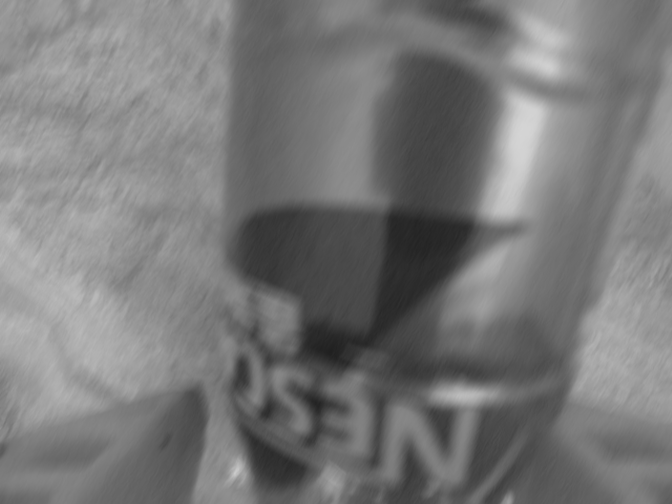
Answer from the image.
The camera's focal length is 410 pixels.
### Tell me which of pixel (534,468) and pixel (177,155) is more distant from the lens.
Pixel (177,155)

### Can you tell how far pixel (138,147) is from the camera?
9.7 centimeters

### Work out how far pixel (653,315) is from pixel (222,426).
11.4 centimeters

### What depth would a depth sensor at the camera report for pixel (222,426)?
10.6 centimeters

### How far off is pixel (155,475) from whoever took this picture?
7.2 centimeters

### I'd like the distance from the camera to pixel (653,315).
10.3 centimeters

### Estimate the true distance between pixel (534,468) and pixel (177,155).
9.9 centimeters

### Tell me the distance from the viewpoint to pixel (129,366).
10.3 centimeters

